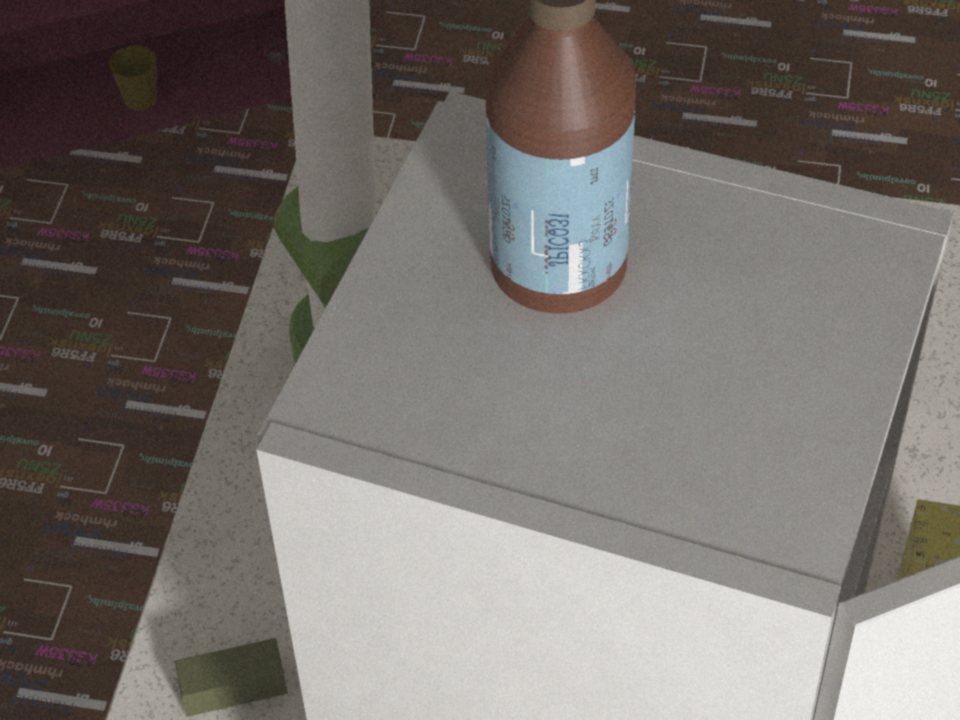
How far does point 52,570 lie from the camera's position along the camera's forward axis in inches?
106.35

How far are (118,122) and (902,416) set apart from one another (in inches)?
89.57

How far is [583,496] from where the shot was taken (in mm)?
921

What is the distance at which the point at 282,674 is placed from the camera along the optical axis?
147.6 cm

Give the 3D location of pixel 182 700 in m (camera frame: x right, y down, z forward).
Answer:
(-0.217, 0.248, 1.468)

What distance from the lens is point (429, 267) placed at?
101.1 centimetres

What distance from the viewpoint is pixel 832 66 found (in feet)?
10.752

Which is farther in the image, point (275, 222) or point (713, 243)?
point (275, 222)

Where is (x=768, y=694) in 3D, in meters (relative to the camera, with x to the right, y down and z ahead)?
(0.135, 0.157, 0.944)

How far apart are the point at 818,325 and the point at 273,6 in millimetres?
2513

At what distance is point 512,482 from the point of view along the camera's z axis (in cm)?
92.7

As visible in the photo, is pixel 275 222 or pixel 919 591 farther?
pixel 275 222

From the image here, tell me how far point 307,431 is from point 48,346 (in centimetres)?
207.3

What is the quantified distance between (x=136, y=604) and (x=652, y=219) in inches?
69.63

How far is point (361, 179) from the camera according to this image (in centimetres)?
152.0

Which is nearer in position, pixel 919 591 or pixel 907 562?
pixel 919 591

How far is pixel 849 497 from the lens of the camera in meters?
0.917
